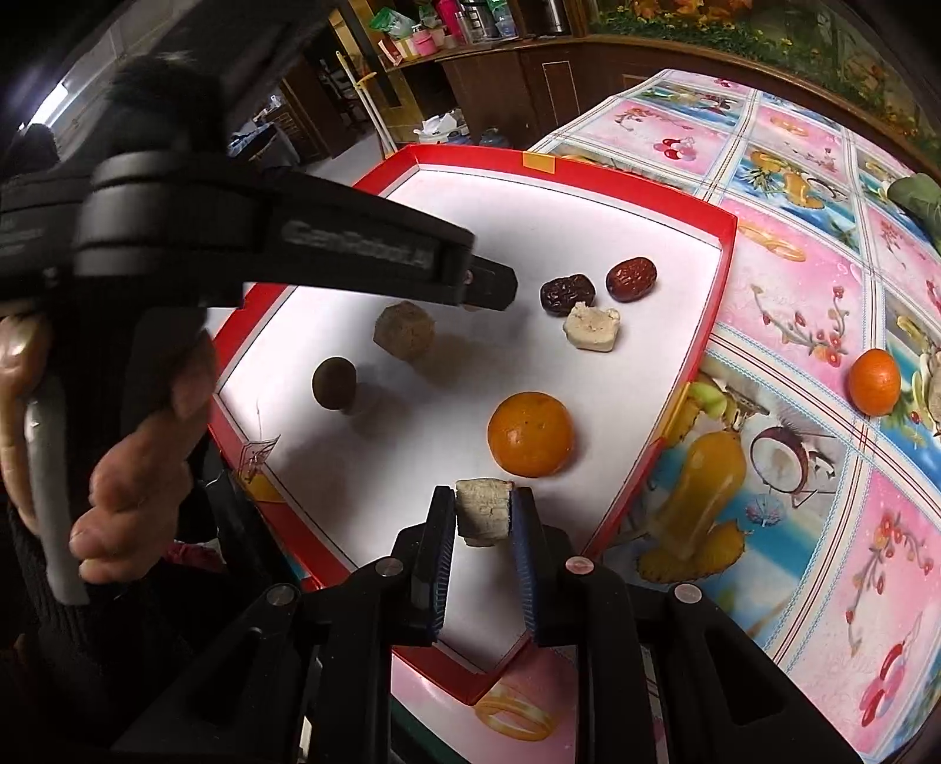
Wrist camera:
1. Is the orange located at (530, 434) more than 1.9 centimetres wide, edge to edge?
Yes
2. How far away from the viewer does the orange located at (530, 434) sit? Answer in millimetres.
Approximately 126 millimetres
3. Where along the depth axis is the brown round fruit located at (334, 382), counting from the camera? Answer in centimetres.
Approximately 16.5 centimetres
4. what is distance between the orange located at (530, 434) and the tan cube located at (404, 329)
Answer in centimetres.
Approximately 7.6 centimetres
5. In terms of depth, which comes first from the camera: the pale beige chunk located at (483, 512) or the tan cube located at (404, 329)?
The pale beige chunk
